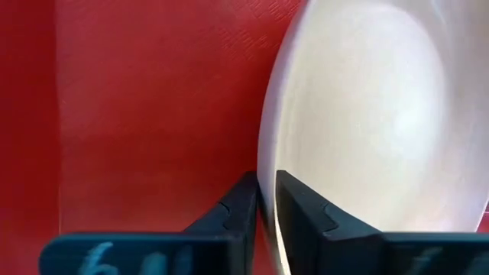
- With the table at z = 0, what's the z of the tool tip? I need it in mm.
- 33 mm
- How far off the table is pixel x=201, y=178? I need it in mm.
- 0 mm
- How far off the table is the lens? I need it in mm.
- 120 mm
